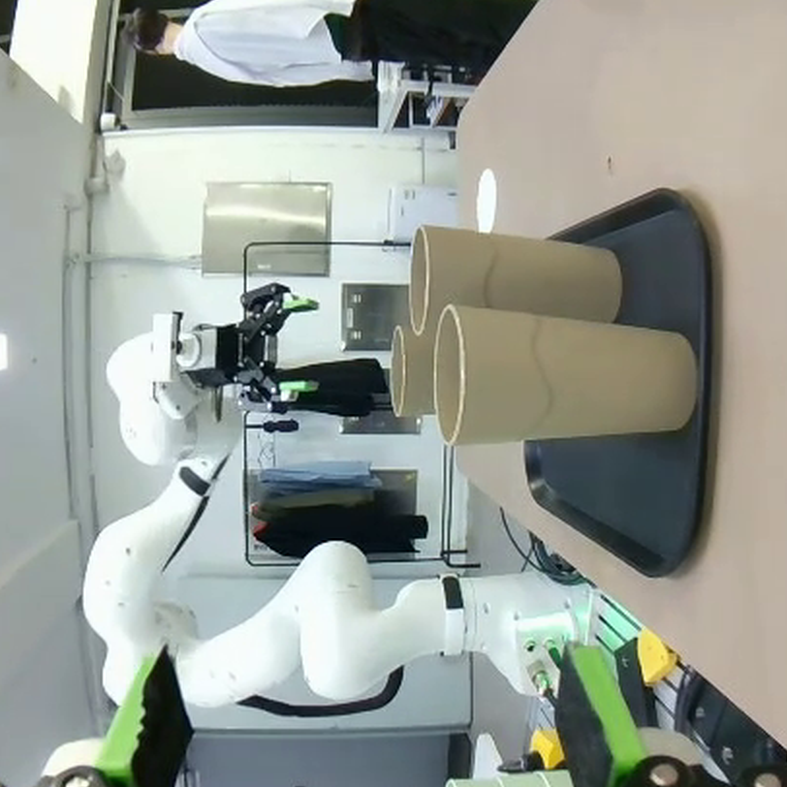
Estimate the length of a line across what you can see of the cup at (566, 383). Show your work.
Physical size ≈ 7.2 cm
Edge pixels: (566, 318), (566, 437)
Size in the image = 437 - 318 = 119 px
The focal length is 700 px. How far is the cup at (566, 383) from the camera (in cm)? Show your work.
Distance from the camera = focal length · physical size / size in the image = 700 · 7.2 / 119 = 42.4 cm
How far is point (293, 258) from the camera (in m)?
4.149
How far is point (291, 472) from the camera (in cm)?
420.2
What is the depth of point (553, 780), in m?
0.649
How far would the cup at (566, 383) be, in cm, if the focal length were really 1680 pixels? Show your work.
Distance from the camera = focal length · physical size / size in the image = 1680 · 7.2 / 119 = 101.6 cm
